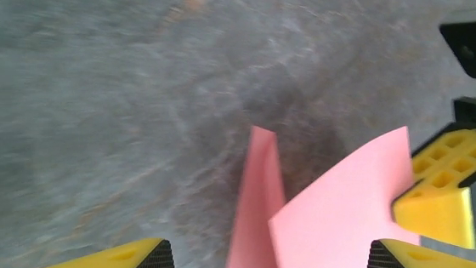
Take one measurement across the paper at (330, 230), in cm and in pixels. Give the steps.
Physical size ~ 9.4 cm
Opposite edges: (234, 230), (403, 230)
Apparent size = 403 - 234 = 169 px
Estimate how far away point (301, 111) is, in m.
0.211
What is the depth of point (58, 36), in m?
0.129
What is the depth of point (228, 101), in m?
0.177
